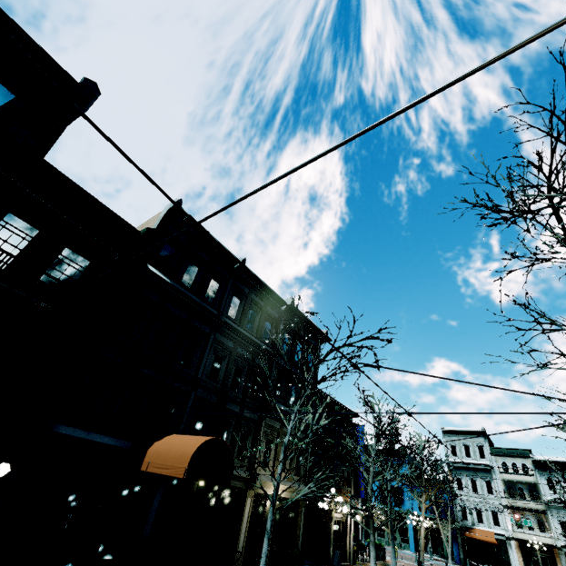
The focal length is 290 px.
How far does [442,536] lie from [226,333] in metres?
37.4

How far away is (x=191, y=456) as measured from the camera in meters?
8.80

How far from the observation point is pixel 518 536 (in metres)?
32.1

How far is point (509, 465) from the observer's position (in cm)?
3557

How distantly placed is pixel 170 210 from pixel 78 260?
208 inches

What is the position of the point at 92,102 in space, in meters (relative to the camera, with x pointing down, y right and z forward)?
(-7.67, -8.10, 12.35)

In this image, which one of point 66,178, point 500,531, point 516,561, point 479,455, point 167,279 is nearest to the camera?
point 66,178

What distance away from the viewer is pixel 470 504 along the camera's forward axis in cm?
3554

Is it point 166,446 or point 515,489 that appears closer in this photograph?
point 166,446

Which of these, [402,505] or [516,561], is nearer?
[516,561]

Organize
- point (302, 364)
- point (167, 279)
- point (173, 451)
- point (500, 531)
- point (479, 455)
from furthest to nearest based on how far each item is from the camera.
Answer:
1. point (479, 455)
2. point (500, 531)
3. point (302, 364)
4. point (167, 279)
5. point (173, 451)

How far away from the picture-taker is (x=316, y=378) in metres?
22.1

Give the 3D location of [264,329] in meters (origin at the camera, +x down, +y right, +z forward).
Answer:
(3.09, -1.23, 19.40)

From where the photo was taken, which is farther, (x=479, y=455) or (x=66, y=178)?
(x=479, y=455)

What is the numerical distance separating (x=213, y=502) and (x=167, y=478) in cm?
301

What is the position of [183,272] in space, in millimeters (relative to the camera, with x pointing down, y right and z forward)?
(-569, -5180, 15197)

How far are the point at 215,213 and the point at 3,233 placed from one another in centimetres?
1081

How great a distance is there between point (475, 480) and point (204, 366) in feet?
137

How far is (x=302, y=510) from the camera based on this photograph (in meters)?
17.5

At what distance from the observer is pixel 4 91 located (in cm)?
1036

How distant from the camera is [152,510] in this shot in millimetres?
11185

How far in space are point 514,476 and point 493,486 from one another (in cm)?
272

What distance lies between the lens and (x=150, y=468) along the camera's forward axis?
31.2 feet
